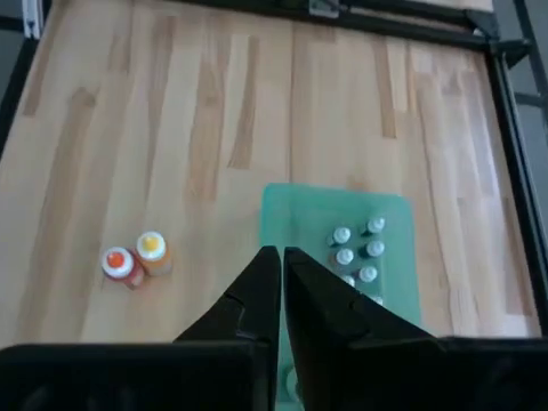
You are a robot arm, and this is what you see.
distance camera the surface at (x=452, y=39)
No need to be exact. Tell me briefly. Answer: Roughly 0.66 m.
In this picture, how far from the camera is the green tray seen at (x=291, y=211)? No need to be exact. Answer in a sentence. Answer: It's roughly 0.50 m from the lens.
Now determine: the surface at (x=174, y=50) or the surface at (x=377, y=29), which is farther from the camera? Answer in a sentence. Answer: The farther one is the surface at (x=377, y=29).
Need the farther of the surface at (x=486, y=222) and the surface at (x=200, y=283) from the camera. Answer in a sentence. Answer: The surface at (x=486, y=222) is further away.
